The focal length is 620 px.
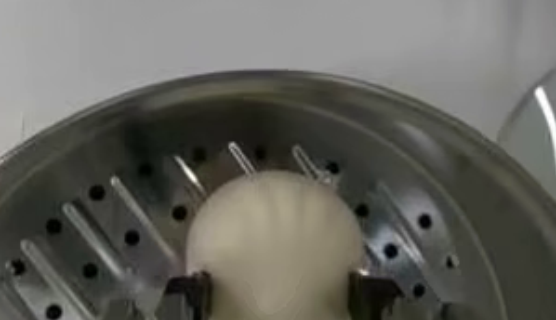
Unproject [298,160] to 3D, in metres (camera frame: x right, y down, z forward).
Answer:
(0.009, 0.000, 0.284)

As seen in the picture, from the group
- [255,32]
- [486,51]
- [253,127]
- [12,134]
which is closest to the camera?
[253,127]

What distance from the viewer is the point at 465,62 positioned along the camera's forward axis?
475 mm

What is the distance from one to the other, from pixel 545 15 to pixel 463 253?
0.272 m

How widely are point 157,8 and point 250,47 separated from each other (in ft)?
0.226

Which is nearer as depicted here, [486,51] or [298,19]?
[298,19]

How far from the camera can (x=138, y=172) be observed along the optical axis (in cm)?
26.5

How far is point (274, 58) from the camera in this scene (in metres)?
0.434

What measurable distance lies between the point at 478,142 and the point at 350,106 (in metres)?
0.050

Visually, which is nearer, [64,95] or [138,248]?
[138,248]

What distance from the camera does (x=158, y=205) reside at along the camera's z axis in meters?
0.269

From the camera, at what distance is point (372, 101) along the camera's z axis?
221mm

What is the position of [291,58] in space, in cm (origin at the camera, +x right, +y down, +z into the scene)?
(0.9, -7.2, 43.7)

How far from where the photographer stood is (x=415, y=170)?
0.968 feet

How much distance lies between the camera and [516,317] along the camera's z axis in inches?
12.15

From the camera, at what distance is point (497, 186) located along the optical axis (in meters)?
0.244

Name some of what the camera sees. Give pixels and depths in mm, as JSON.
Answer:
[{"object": "basket floor", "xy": [41, 304], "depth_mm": 259}, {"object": "bun", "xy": [276, 233], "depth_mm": 241}]

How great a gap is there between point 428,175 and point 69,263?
0.168 m
